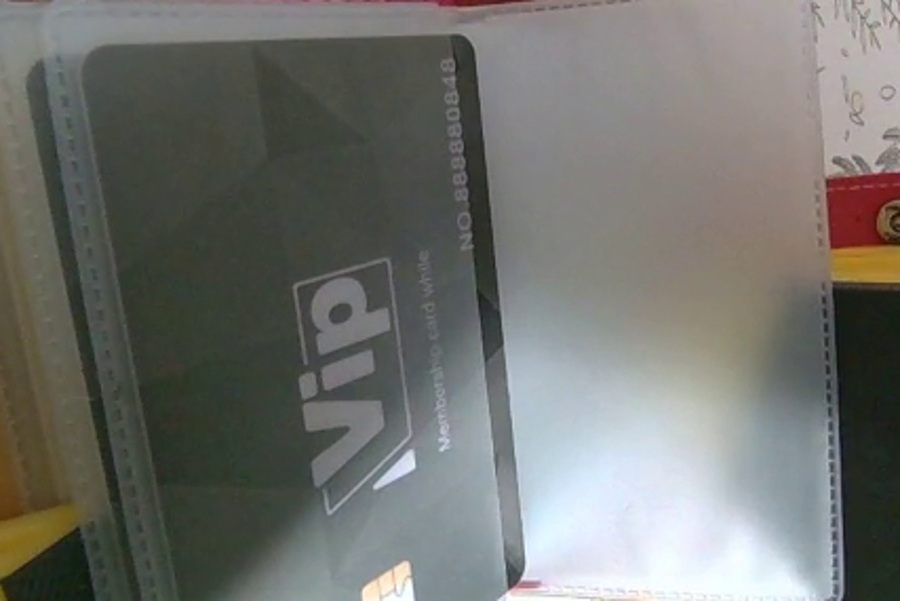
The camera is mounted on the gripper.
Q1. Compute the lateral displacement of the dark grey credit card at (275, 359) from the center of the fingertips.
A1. left 0.030 m

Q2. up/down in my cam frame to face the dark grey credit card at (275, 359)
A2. up

